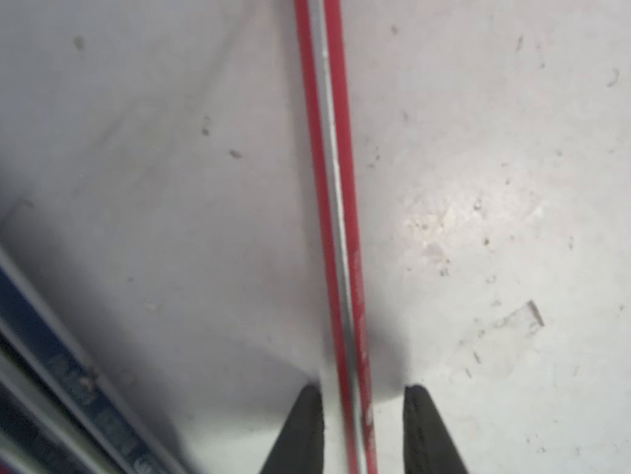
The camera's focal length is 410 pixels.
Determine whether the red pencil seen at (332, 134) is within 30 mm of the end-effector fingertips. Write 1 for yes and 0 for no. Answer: 0
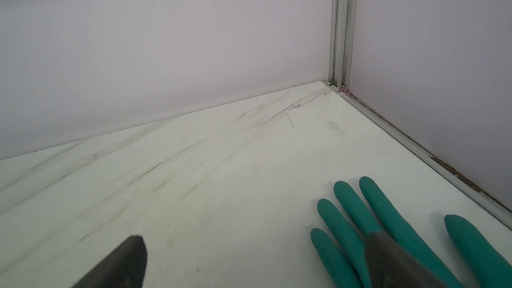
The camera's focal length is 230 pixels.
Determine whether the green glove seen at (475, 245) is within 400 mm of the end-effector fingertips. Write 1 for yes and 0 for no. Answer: 1
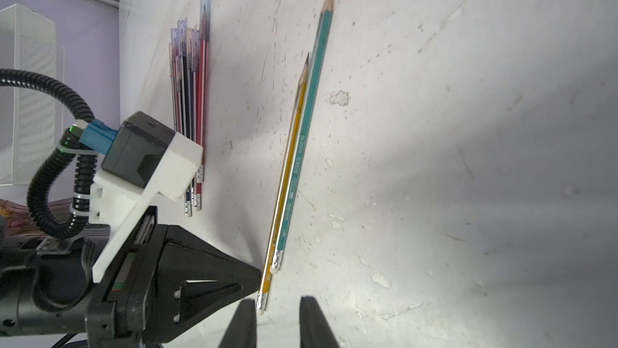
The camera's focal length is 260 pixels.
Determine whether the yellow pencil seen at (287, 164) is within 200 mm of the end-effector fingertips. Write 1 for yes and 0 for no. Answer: 1
